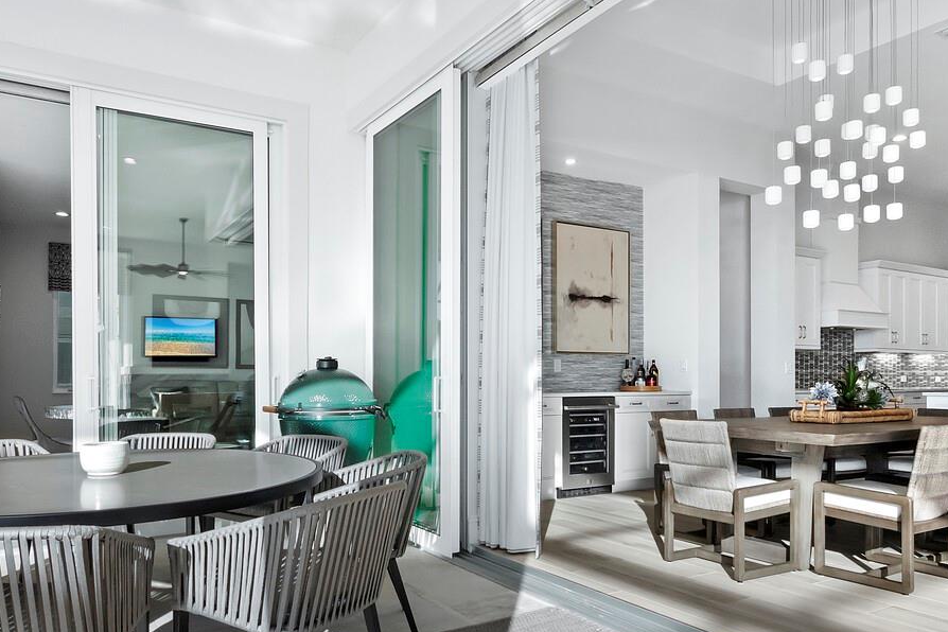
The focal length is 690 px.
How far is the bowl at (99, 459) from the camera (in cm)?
268.5
